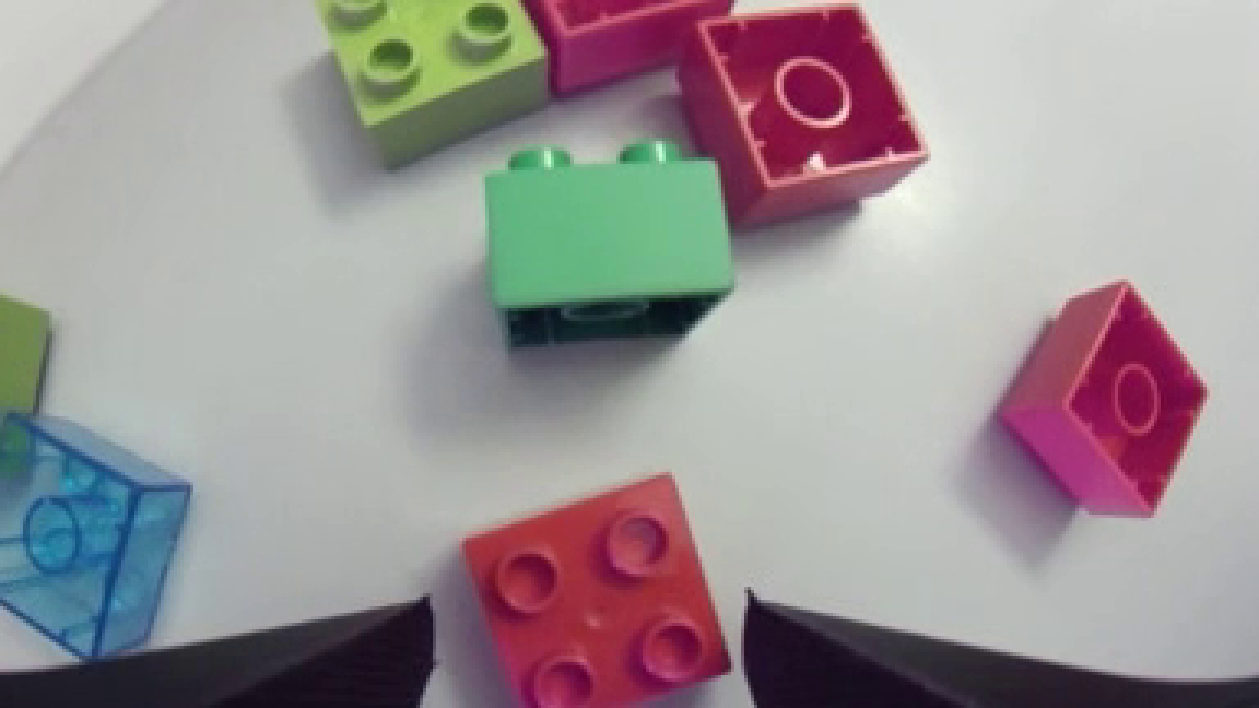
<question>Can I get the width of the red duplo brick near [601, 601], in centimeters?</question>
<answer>3.2cm</answer>
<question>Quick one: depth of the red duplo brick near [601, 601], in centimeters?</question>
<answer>10.3cm</answer>
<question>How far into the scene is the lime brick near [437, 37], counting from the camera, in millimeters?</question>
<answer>107mm</answer>
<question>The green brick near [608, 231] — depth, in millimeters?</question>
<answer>94mm</answer>
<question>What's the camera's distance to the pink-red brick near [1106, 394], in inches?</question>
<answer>4.4in</answer>
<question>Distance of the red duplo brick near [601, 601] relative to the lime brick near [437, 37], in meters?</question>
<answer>0.091m</answer>
